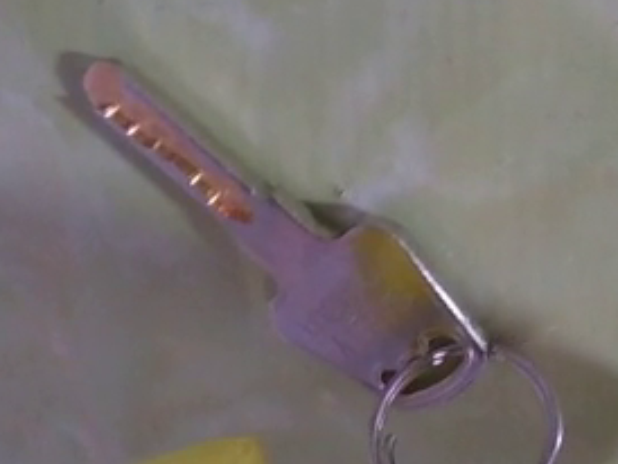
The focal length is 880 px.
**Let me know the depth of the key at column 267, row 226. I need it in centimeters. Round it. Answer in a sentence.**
The depth is 10 centimetres.

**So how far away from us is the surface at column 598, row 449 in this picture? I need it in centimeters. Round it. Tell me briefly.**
Somewhere near 10 centimetres.

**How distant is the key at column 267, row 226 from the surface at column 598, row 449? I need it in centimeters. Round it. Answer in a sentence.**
I'd say 5 centimetres.

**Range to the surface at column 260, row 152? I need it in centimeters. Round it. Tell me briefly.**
Maybe 9 centimetres.

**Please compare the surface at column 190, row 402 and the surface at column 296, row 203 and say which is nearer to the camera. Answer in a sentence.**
I'd say the surface at column 296, row 203.

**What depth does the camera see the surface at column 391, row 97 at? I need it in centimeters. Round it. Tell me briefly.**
Looks like 8 centimetres.

